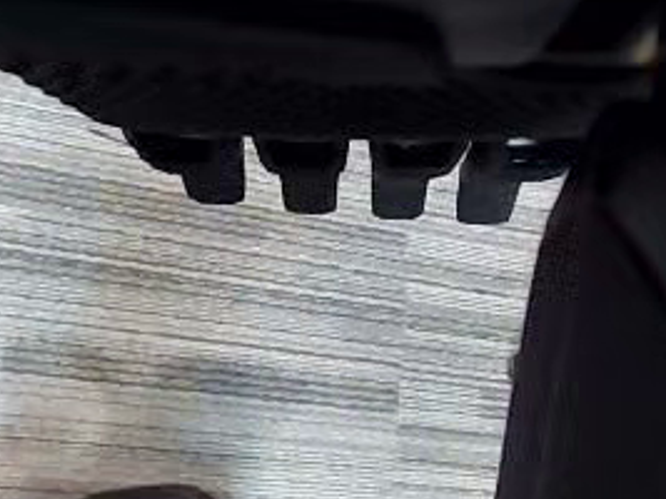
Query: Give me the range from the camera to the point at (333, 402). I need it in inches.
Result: about 22.2 inches
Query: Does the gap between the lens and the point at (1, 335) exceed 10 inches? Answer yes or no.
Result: yes
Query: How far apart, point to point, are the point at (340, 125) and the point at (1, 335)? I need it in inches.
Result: about 19.8 inches
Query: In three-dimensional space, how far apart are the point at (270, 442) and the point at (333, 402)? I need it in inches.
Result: about 2.2 inches
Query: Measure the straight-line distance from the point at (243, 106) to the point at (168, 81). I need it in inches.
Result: about 0.3 inches
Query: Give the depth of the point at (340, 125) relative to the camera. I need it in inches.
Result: about 3.1 inches
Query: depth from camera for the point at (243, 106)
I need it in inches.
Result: about 2.9 inches
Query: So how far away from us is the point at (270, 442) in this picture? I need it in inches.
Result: about 21.6 inches
